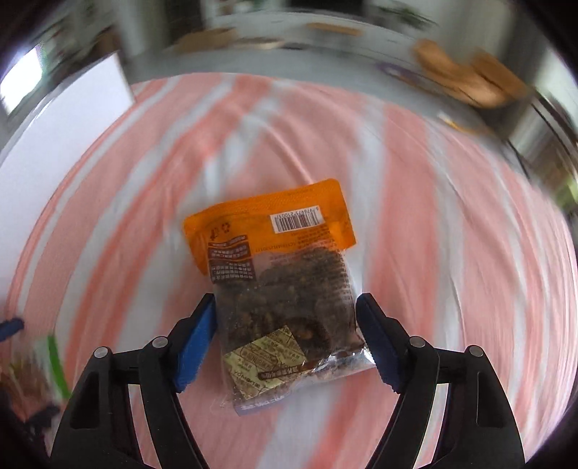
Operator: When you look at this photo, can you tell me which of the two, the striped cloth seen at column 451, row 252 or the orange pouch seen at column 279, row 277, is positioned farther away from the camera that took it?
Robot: the striped cloth
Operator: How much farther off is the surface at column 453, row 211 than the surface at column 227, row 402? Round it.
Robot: 6 cm
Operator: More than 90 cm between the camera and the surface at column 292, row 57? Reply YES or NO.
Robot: YES
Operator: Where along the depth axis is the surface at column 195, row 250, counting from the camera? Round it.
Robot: 14 cm
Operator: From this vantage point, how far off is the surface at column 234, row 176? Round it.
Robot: 17 cm
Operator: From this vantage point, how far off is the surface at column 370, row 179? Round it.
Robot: 17 cm
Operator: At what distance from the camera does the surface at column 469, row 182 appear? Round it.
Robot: 17 cm
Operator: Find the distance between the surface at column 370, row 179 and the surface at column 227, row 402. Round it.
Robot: 19 cm
